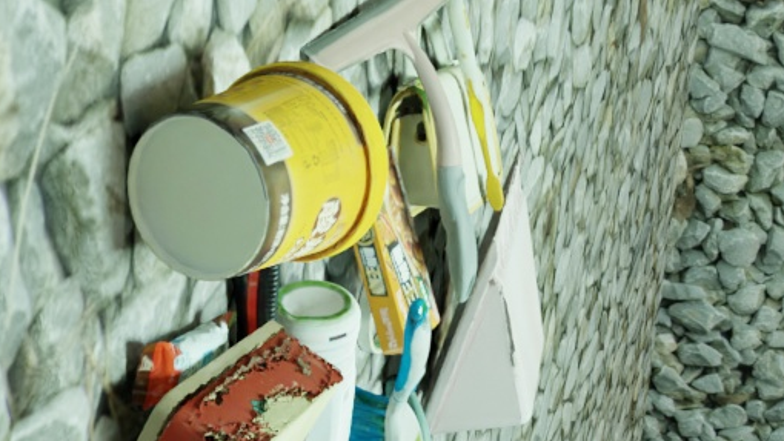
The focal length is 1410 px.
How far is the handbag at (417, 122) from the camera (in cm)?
120.3
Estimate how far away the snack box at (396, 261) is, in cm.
112.1
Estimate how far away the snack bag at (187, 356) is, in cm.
86.5
